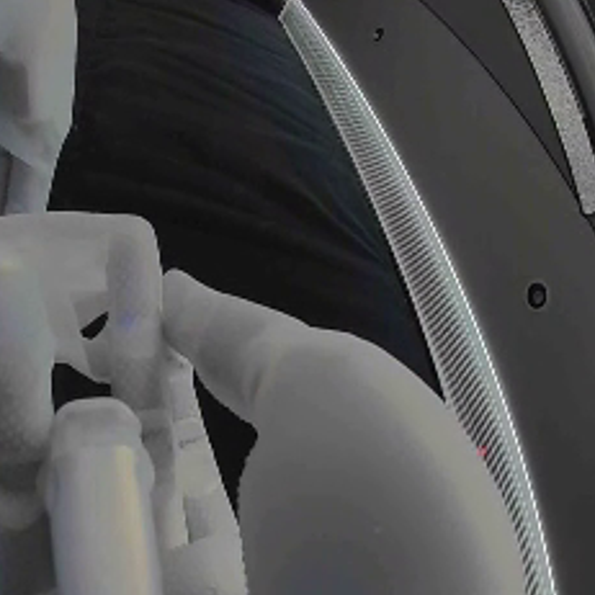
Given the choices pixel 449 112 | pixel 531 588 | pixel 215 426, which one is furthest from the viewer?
pixel 449 112

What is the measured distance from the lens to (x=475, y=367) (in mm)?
1330

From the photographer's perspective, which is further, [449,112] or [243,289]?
[449,112]

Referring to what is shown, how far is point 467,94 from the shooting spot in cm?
141.9

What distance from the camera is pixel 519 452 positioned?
3.788 feet

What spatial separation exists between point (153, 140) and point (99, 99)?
0.673 feet

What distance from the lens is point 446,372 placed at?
1.41 metres

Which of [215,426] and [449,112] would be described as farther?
[449,112]

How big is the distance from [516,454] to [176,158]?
4.772 ft

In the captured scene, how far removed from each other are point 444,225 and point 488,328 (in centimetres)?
40.0

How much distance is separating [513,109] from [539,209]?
14.19 inches

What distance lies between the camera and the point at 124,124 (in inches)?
36.18

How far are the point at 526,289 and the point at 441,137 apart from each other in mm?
654

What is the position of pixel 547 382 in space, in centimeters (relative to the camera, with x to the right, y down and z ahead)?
(95.3, 21.3, 113.3)

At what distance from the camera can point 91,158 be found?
0.79m

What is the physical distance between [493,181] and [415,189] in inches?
14.30

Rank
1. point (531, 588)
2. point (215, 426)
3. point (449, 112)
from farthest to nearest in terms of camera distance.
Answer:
1. point (449, 112)
2. point (531, 588)
3. point (215, 426)

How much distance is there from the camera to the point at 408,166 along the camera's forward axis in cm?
162.7

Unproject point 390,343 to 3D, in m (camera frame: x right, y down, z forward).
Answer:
(0.349, 0.132, 1.291)

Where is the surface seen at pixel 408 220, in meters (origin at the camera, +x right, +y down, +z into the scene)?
(0.516, -0.297, 1.606)

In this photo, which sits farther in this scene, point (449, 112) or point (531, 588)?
point (449, 112)

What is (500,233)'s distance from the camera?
1.30 m

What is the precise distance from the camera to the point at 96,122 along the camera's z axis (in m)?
0.85
